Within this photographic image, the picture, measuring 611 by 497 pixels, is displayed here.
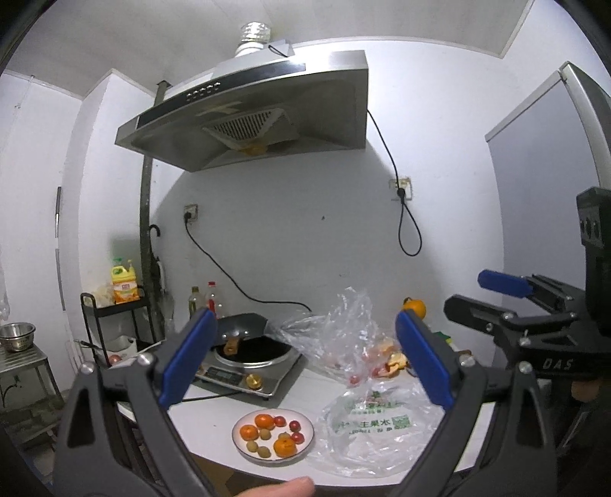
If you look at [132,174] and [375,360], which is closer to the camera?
[375,360]

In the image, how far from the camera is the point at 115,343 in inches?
34.97

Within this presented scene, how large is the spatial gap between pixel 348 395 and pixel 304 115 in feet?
2.843

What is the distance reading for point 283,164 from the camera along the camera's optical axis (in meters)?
1.006

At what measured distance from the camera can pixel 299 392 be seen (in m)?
0.595

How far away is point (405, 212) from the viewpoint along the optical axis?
0.892 m

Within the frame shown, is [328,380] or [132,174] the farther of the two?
[132,174]

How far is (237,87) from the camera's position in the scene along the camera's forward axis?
0.478 meters

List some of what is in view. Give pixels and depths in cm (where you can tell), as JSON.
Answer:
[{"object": "orange", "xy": [414, 308]}, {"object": "clear bag", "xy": [336, 337]}, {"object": "printed plastic bag", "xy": [367, 432], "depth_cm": 39.3}, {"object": "induction cooker", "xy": [248, 377], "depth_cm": 53.1}, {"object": "range hood", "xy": [248, 115], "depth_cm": 70.6}, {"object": "white plate", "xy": [244, 446]}]

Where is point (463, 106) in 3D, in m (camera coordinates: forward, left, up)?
(0.817, -0.804, 0.713)

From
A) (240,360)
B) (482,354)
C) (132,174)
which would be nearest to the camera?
(240,360)

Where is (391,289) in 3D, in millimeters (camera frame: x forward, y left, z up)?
(904, -356, -171)

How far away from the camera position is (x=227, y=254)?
1.060 metres

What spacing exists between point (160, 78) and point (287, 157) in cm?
115.7

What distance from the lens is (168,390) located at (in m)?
0.067

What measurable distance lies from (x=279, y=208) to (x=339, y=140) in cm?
38.8

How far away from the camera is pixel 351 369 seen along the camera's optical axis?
62.2cm

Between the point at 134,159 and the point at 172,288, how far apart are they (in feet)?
2.761
